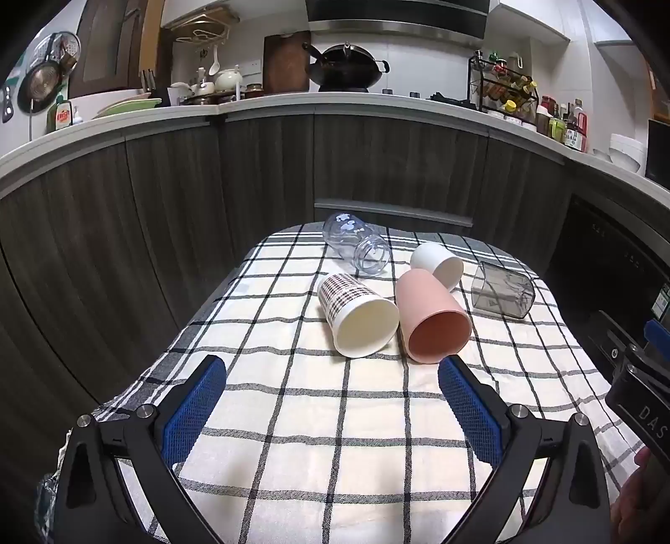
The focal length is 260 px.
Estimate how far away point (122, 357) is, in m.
0.507
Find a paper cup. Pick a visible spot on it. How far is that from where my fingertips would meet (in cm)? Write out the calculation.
Where the fingertips would meet: at (331, 351), depth ≈ 13.1 cm
Paper cup: at (364, 320), depth ≈ 25.1 cm
Forward = object depth − fingertip depth = 25.1 − 13.1 = 12.0 cm
Right of the fingertips ≈ 3.2 cm
Down from the fingertips ≈ 0.1 cm
Distance = √(forward² + right² + down²) = √(12.0² + 3.2² + 0.1²) = 12.4 cm
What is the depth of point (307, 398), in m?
0.224
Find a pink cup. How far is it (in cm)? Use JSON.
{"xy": [436, 327], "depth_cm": 27.4}
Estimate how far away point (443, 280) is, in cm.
34.9
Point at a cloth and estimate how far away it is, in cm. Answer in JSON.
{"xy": [315, 445], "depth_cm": 18.5}
